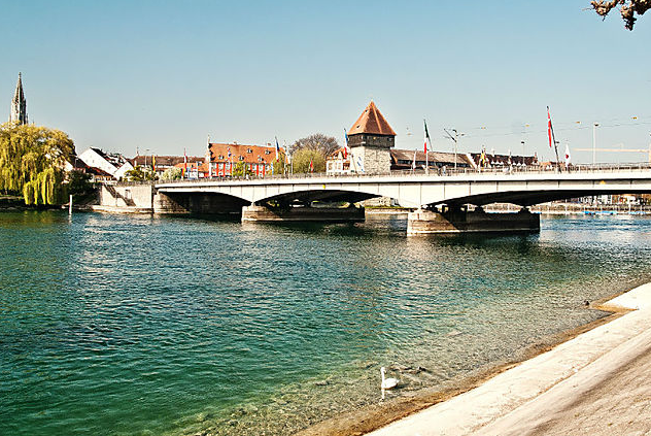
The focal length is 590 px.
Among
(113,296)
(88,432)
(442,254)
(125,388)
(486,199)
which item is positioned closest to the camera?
(88,432)

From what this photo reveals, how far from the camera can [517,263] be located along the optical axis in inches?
1683

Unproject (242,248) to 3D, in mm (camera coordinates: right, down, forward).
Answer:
(-7083, 2621, 50967)

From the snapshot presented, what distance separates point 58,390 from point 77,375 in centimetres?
110

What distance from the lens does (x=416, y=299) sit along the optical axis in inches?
1107

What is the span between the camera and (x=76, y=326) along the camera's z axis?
21.9 m

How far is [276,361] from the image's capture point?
57.8ft

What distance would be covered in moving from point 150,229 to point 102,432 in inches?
2352

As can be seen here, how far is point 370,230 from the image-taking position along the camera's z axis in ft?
254

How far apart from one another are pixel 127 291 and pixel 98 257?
46.5 ft

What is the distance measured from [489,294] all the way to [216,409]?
19.0 metres

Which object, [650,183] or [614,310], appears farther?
[650,183]

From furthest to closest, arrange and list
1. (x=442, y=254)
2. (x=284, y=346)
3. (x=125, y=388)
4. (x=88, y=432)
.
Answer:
(x=442, y=254), (x=284, y=346), (x=125, y=388), (x=88, y=432)

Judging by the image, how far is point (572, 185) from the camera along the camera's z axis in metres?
53.8

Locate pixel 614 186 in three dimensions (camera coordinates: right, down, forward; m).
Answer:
(25.47, -2.82, 51.28)

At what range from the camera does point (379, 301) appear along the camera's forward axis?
27.5 m

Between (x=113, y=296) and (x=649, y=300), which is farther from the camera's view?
(x=113, y=296)

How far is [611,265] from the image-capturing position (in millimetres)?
42200

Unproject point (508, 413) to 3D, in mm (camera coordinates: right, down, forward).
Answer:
(3498, 3733, 11361)

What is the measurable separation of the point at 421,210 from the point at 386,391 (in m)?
53.6

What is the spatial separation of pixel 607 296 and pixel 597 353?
47.8 feet

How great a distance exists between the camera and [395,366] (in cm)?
1691

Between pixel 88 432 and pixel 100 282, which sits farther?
pixel 100 282
